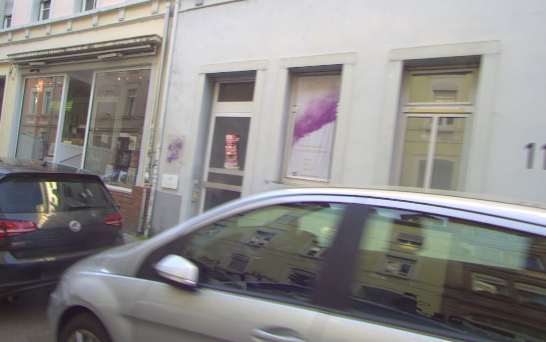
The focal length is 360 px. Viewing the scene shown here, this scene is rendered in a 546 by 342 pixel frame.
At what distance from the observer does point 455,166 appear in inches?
207

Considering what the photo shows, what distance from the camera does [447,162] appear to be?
17.4 feet

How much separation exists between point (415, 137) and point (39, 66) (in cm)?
998

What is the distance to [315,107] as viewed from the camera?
6.08 metres

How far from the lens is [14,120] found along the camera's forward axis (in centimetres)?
1043

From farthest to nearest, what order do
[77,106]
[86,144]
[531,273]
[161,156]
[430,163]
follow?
1. [77,106]
2. [86,144]
3. [161,156]
4. [430,163]
5. [531,273]

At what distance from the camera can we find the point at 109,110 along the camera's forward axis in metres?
27.7

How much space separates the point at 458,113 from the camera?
5.08 meters

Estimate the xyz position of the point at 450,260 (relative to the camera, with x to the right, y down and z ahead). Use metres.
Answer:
(1.18, 0.57, 2.42)

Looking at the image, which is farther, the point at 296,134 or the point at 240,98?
the point at 240,98

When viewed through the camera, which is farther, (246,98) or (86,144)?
(86,144)

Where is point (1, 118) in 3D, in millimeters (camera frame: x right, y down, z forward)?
(-8395, -1563, 10760)

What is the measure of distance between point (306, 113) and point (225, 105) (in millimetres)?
1782

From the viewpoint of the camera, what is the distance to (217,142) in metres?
7.25

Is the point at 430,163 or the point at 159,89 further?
the point at 159,89

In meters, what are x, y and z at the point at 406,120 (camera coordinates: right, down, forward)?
(1.95, -0.71, 5.40)

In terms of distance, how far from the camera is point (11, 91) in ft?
35.1

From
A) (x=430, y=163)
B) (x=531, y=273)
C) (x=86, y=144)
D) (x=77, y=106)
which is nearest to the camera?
(x=531, y=273)

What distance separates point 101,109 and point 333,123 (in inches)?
1051

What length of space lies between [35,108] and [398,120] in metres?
10.9

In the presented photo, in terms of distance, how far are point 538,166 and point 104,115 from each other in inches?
1137

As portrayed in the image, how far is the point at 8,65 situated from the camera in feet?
35.7

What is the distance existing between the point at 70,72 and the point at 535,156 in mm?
10022
